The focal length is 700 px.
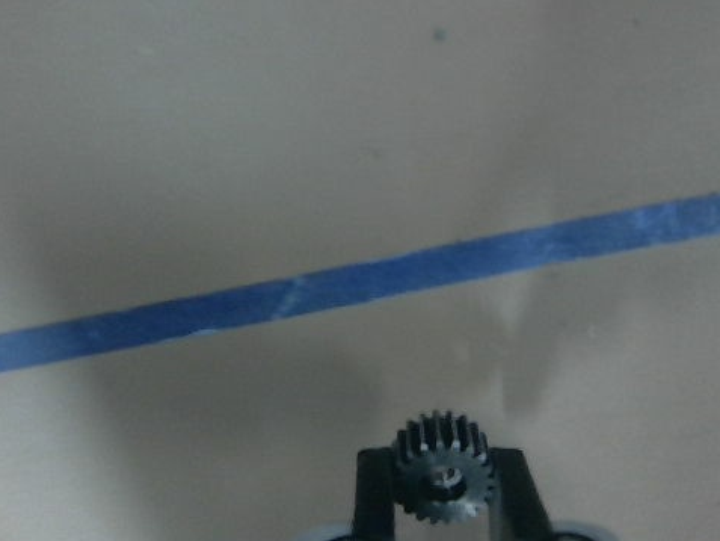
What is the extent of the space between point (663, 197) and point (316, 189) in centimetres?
7.9

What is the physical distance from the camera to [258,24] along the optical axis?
0.143 metres

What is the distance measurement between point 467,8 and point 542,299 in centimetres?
7.0

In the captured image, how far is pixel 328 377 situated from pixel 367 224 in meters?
0.041

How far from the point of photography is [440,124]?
0.495ft

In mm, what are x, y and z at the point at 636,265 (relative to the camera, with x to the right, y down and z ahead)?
(65, -1, 163)

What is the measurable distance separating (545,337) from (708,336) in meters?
0.040

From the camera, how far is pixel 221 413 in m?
0.180

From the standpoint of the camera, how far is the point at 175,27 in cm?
14.4

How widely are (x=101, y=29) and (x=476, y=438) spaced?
116mm

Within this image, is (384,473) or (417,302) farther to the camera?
(417,302)

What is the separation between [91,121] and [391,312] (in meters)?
0.080

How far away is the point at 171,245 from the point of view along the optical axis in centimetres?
16.3

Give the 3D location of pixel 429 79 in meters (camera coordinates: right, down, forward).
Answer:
(0.015, -0.041, 0.147)

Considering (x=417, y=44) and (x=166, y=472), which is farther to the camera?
(x=166, y=472)

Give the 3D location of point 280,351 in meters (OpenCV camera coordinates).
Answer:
(-0.019, 0.020, 0.173)

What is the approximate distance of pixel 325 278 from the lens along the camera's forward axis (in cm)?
16.5

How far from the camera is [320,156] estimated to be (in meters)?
0.154

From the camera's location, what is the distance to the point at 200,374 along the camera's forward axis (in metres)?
0.175

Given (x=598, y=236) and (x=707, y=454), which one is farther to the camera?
(x=707, y=454)

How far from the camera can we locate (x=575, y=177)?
6.11 inches
